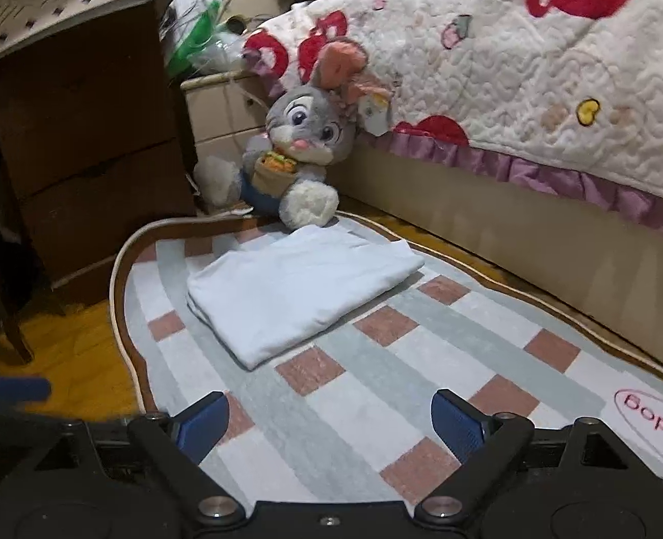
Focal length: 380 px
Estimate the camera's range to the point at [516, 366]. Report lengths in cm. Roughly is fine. 44
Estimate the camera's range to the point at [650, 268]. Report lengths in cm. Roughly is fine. 40
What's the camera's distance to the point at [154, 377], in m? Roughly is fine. 0.48
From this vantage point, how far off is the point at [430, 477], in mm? 322
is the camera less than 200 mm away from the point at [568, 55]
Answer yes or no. No.
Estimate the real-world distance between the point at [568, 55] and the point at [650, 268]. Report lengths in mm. 319
